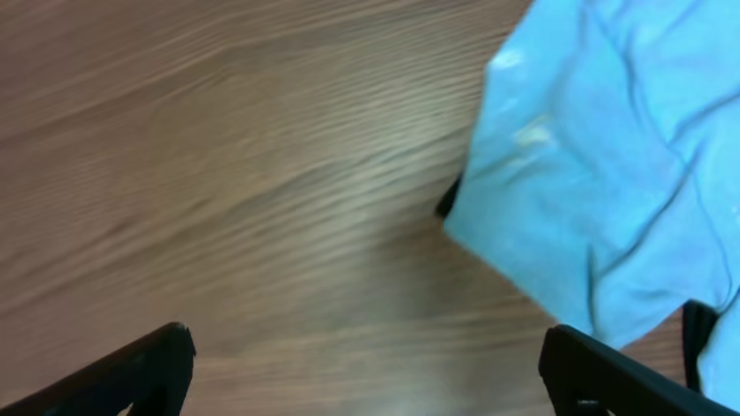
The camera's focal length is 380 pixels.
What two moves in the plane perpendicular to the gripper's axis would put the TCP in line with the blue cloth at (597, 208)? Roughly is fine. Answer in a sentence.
The sideways and vertical offset from the gripper's axis to the blue cloth at (597, 208) is 15cm right and 3cm down.

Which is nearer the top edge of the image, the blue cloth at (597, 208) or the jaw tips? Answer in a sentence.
The blue cloth at (597, 208) is nearer the top of the image than the jaw tips.

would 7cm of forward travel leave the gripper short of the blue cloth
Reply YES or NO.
YES

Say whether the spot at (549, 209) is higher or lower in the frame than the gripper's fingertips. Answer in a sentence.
In the frame, the spot at (549, 209) appears higher than the gripper's fingertips.

